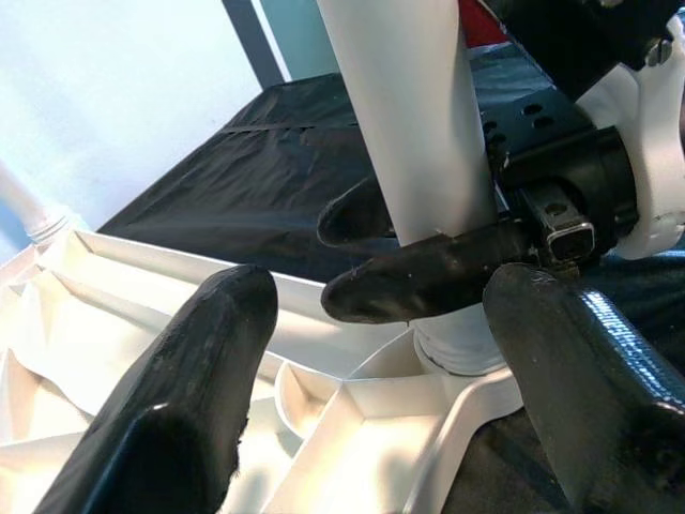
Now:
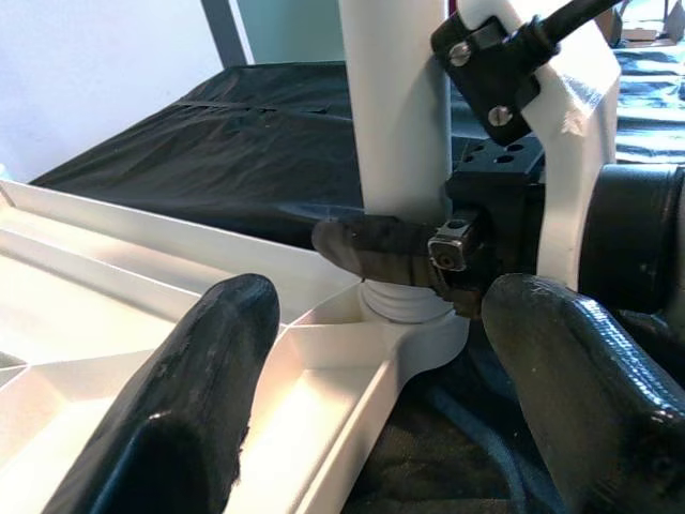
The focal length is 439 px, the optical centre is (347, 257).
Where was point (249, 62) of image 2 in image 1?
[287, 80]
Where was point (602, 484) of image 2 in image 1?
on the gripper
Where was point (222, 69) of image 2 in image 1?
[261, 90]
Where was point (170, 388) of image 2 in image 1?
on the gripper
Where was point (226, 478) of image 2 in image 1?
on the gripper
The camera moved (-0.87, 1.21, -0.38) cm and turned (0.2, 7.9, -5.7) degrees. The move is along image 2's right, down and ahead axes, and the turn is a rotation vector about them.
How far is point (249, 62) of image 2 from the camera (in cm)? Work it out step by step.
In image 1: (287, 80)
Lens distortion: small
Corrected for the turn = (287, 80) rotated by (-0.2, -7.9, 5.7) degrees = (243, 69)
Parallax in y = 69 - 62 = 7 px, too small to triangulate
Estimated depth: about 78.1 cm
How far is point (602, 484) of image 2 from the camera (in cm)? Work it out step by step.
In image 1: it moves with the camera, so can't triangulate
Estimated depth: about 6.3 cm
